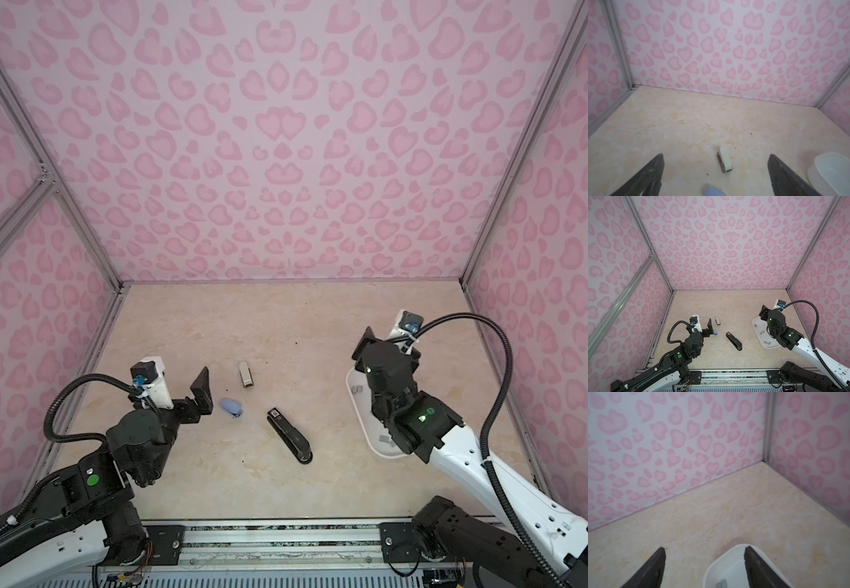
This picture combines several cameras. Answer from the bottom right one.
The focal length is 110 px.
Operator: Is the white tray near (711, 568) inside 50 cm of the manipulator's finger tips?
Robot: Yes.
